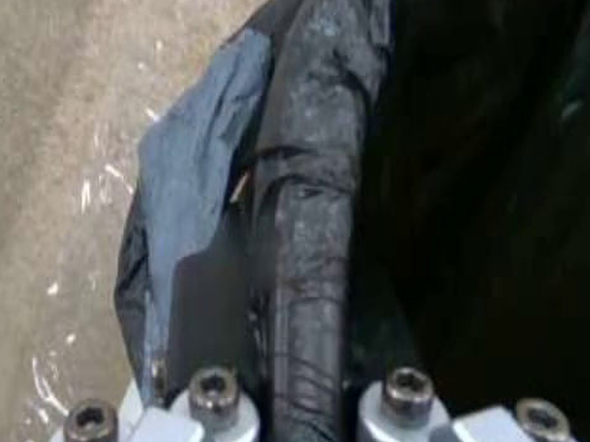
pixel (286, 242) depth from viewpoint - 4.3 inches
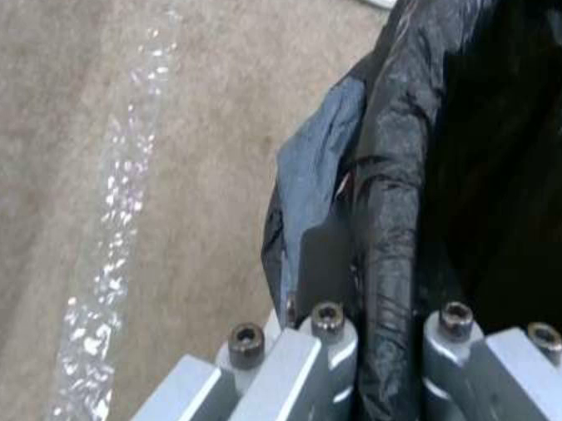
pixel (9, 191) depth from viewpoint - 16.7 inches
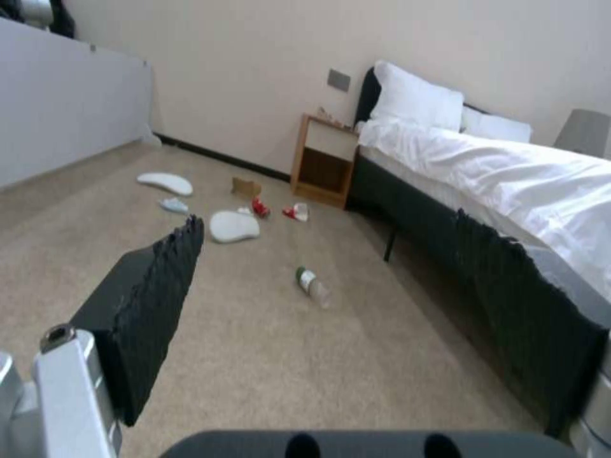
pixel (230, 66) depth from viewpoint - 93.3 inches
